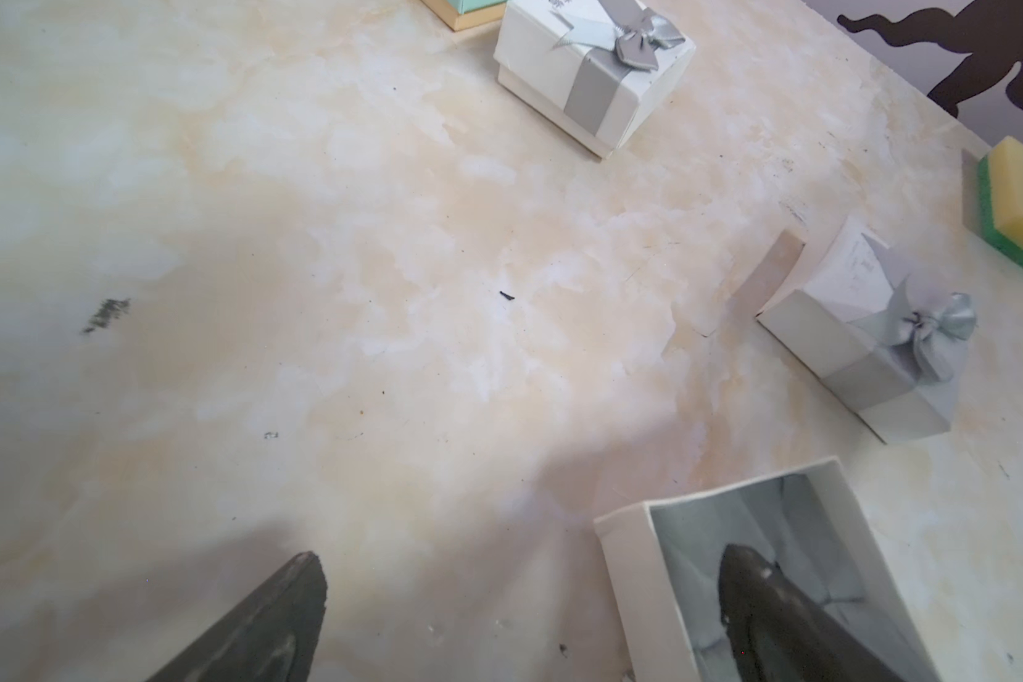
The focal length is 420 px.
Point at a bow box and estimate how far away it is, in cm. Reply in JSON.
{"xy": [865, 317], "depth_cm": 17.2}
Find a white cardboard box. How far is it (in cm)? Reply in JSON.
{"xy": [540, 65], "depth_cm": 19.5}
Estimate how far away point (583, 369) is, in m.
0.16
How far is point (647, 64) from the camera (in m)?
0.18
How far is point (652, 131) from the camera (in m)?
0.24
